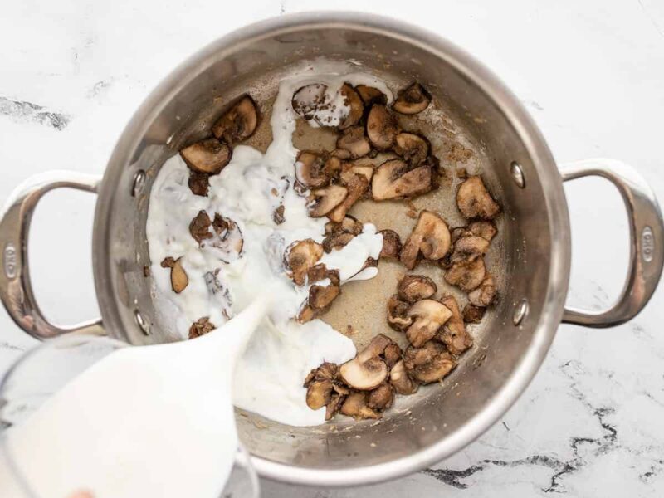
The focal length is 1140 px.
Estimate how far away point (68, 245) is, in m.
0.647
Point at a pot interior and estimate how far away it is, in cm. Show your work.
Pixel: (358, 301)
Opposite edges: (162, 85), (520, 358)
Apparent span = √((520 − 162)² + (358 − 85)²) = 450 px
True span ≈ 24.4 cm
Depth = focal length × true span ÷ apparent span = 1140 × 24.4 ÷ 450 = 61.8 cm
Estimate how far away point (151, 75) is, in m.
0.643
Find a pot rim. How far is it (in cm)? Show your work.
Pixel: (507, 110)
Opposite edges: (185, 61), (530, 379)
Apparent span = √((530 − 185)² + (379 − 61)²) = 469 px
True span ≈ 23.5 cm
Depth = focal length × true span ÷ apparent span = 1140 × 23.5 ÷ 469 = 57.1 cm
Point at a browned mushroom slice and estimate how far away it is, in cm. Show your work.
Pixel: (400, 180)
Opposite edges: (371, 183), (432, 178)
Apparent span = √((432 − 371)² + (183 − 178)²) = 61 px
True span ≈ 3.5 cm
Depth = focal length × true span ÷ apparent span = 1140 × 3.5 ÷ 61 = 65.4 cm
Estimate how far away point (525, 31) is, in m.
0.646
